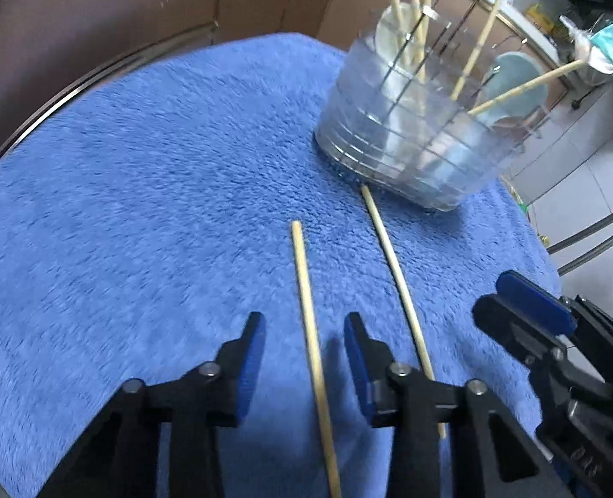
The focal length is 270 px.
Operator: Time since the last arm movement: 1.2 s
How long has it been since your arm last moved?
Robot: 1.2 s
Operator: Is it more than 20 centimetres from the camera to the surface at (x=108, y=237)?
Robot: nope
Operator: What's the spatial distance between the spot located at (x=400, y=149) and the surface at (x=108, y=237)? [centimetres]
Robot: Just about 19.0 centimetres.
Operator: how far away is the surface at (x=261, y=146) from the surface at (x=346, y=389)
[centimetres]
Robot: It's about 17.1 centimetres.
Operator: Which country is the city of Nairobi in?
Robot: Kenya
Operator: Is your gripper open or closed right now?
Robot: It's open.
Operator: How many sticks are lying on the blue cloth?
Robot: Two.
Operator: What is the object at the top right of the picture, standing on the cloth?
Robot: It's a clear container with wire mesh around it, holding sticks and other items.
